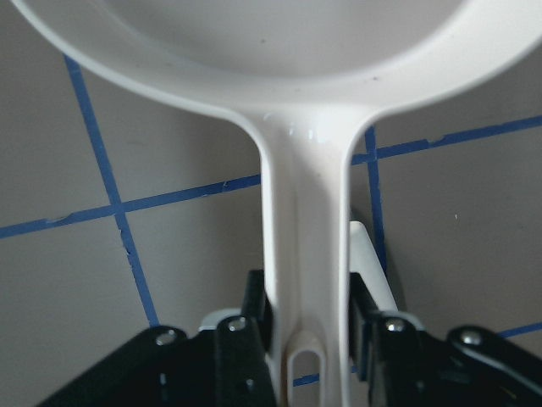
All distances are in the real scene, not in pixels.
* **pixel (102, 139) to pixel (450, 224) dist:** 33 cm
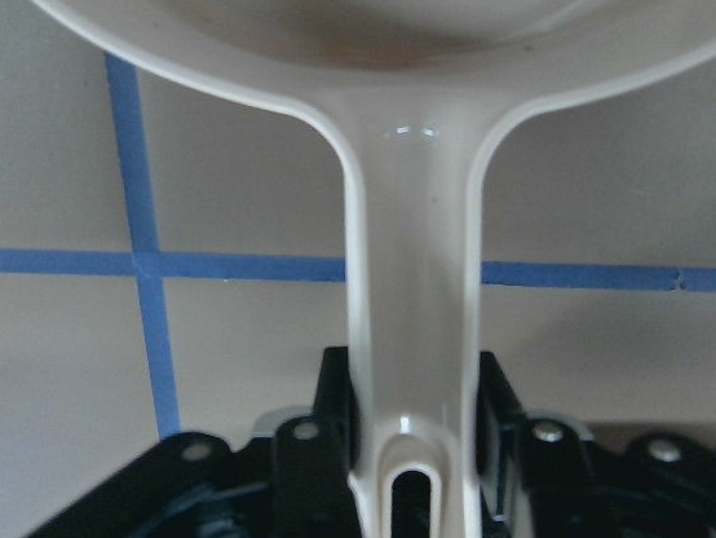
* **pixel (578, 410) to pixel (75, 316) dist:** 20 cm
